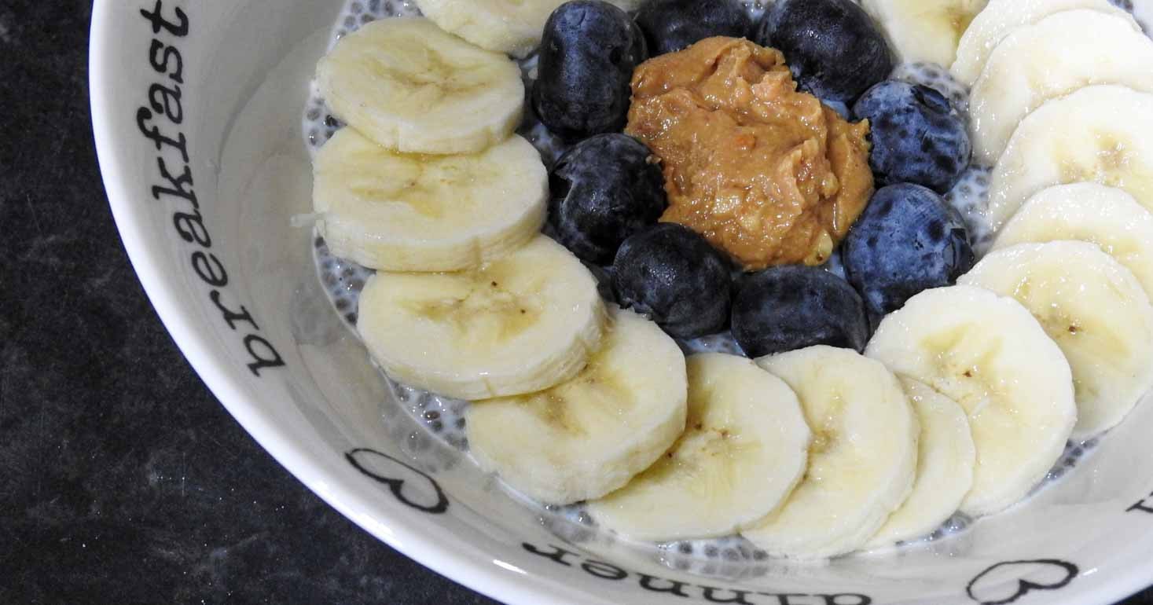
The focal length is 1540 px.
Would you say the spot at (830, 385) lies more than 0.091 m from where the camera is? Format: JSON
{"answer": true}
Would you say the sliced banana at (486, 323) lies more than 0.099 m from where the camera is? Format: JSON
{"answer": true}
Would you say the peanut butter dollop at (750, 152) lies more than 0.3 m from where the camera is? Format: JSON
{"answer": false}
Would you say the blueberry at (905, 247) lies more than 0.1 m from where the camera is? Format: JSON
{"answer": true}
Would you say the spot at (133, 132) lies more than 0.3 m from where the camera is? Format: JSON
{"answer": false}
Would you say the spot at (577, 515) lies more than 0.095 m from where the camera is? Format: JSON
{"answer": true}
